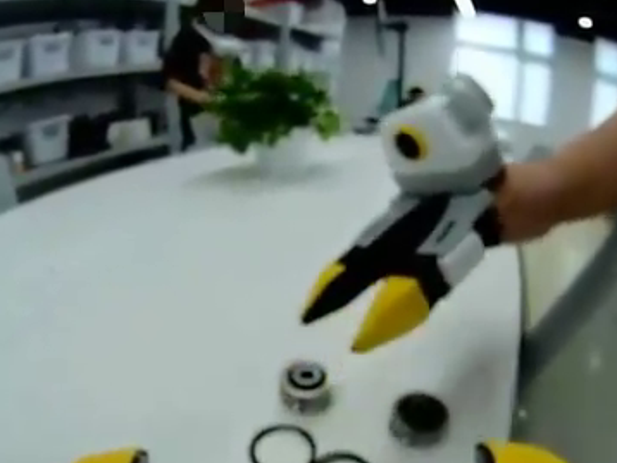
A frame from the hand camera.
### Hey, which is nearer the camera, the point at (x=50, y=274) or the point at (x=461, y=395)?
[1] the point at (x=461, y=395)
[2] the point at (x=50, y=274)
[1]

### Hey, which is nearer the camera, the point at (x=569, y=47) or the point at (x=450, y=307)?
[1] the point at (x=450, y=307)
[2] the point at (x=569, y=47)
[1]

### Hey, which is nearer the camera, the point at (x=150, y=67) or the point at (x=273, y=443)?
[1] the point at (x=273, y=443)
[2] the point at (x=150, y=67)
[1]

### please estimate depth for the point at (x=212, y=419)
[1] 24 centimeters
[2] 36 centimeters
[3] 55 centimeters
[1]

